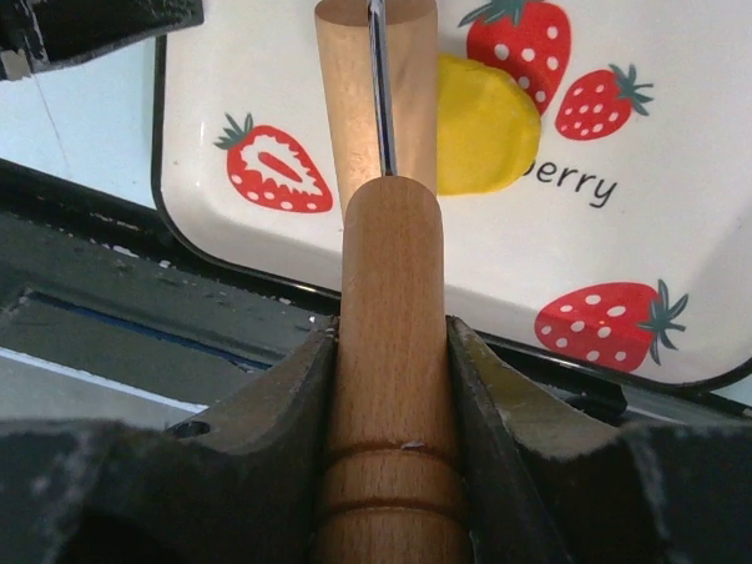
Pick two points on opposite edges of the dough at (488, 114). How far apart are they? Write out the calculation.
True size ~ 5.8 cm
Edge pixels: (487, 191), (490, 67)
Size in the image = sqrt((490 - 487)**2 + (191 - 67)**2) = 124 px
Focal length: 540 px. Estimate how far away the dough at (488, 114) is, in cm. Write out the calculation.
Depth = focal length * true size / size in the image = 540 * 5.8 / 124 = 25.3 cm
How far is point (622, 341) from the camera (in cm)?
31.9
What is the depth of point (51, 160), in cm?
29.8
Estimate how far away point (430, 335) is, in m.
0.12
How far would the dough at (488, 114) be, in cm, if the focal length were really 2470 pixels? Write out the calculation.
Depth = focal length * true size / size in the image = 2470 * 5.8 / 124 = 115.5 cm
